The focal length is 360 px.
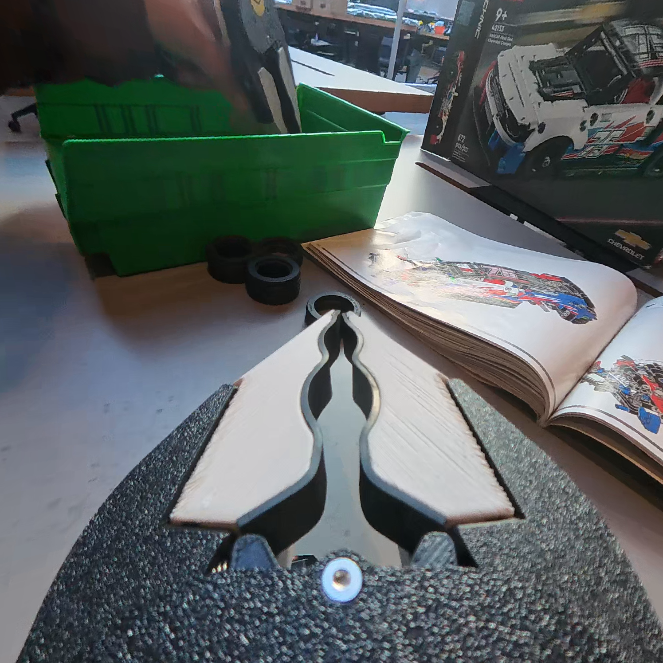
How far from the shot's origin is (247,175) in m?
0.29

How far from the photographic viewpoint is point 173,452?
0.249 feet

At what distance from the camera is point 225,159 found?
27.8 cm

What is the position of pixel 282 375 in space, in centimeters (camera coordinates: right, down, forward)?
(-1.3, 1.2, 9.9)

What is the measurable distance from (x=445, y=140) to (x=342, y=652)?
75.2 cm

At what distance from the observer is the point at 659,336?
252mm

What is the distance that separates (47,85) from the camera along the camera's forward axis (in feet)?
1.16

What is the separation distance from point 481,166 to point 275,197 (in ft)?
1.45

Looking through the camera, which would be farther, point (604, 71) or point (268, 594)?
point (604, 71)

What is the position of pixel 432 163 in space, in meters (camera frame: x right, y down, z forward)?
(0.181, -0.297, 0.643)

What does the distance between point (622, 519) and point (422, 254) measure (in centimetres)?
26.1

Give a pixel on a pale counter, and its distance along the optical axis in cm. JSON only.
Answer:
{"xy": [34, 386], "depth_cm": 21.3}

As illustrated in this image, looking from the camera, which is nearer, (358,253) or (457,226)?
(358,253)

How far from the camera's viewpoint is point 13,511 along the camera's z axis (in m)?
0.16

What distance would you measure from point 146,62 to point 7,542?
14.73 inches

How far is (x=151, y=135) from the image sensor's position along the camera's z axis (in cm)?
41.6

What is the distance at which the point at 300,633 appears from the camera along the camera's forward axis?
4.4cm

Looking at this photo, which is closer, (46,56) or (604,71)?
(46,56)

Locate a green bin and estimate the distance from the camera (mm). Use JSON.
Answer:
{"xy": [223, 188], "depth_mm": 292}

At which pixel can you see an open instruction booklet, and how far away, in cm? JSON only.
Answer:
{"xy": [495, 317], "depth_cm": 25.8}
